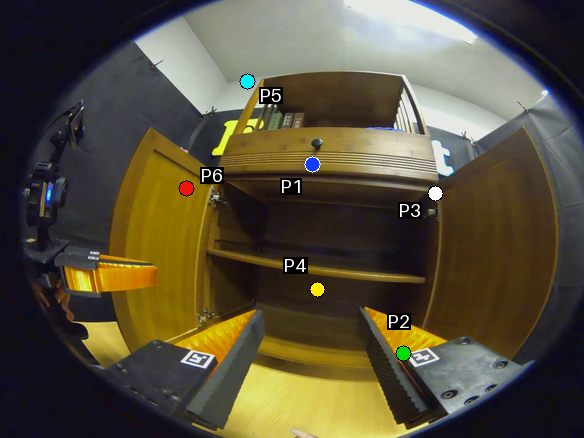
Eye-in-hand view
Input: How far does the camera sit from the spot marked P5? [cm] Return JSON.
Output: {"answer_cm": 162.6}
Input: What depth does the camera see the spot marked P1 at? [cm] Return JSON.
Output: {"answer_cm": 46.8}
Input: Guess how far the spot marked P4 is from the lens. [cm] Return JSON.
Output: {"answer_cm": 82.3}
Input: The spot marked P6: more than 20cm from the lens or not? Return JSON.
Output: {"answer": true}
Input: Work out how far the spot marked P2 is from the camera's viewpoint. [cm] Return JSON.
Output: {"answer_cm": 6.3}
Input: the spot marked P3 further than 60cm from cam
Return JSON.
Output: {"answer": false}
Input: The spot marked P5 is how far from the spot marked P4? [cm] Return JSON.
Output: {"answer_cm": 233.4}
